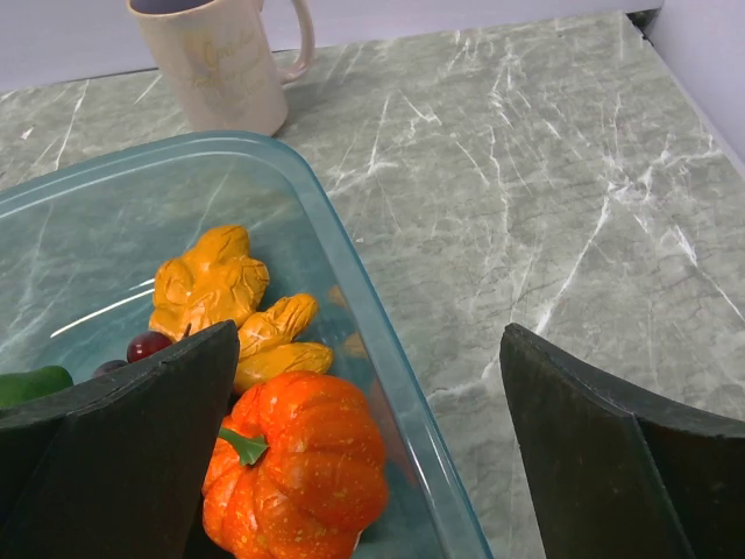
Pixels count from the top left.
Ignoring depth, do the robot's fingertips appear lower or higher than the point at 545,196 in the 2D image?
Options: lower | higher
lower
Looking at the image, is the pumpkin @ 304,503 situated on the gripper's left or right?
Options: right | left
left
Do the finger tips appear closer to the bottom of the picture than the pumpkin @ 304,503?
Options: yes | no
no
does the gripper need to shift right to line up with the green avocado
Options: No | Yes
No
